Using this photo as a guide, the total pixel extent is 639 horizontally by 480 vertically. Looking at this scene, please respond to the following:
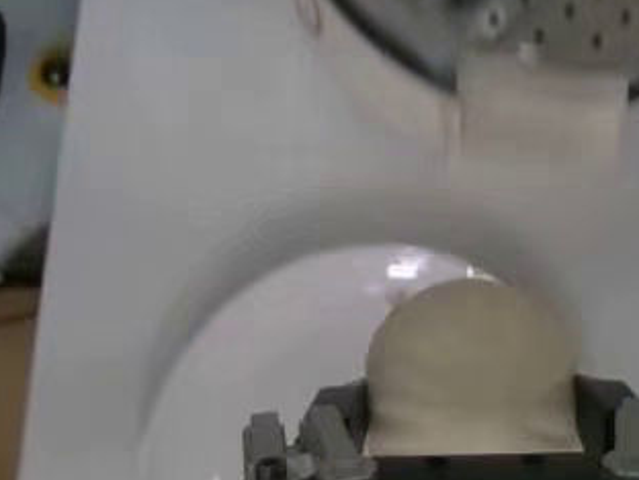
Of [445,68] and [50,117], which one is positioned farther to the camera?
[50,117]

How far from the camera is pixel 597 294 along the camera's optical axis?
50.3 centimetres

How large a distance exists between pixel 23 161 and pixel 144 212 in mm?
590

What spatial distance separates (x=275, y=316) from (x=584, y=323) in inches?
9.28

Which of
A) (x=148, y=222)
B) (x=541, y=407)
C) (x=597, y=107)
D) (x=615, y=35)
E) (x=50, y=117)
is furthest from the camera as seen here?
(x=50, y=117)

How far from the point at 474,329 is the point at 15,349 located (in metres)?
1.15

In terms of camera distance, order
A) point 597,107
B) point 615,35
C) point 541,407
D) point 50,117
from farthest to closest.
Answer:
point 50,117
point 615,35
point 597,107
point 541,407

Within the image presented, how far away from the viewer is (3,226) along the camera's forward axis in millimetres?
1025

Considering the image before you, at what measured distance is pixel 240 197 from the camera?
19.92 inches

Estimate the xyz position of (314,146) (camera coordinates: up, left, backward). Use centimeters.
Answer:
(6.9, 0.2, -51.1)

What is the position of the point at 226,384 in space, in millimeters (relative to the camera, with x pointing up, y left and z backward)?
(-98, 61, -479)

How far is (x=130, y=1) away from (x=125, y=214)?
15.4cm

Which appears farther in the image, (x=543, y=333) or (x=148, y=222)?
(x=148, y=222)

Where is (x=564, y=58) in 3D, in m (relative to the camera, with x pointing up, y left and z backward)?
(0.103, -0.138, -0.365)

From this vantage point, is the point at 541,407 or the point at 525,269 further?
the point at 525,269

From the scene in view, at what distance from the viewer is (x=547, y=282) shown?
503 millimetres

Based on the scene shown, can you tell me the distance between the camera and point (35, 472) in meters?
0.48

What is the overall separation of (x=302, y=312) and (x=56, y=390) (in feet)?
0.55

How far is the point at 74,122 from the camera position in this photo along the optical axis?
1.673 feet

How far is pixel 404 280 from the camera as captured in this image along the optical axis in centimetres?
48.3

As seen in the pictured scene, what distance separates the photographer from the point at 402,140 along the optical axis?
513mm

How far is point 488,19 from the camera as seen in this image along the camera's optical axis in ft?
1.20

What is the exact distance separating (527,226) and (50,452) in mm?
368
